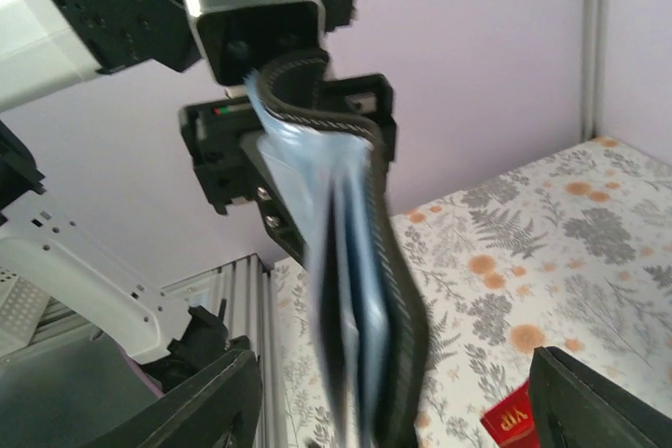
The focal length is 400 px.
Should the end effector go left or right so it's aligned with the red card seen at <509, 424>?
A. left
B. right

B.

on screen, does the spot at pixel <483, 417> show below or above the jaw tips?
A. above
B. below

B.

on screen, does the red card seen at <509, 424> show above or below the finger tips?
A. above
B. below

B.

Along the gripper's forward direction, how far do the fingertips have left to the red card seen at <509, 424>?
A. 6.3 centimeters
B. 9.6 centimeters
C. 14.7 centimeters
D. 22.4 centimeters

D.

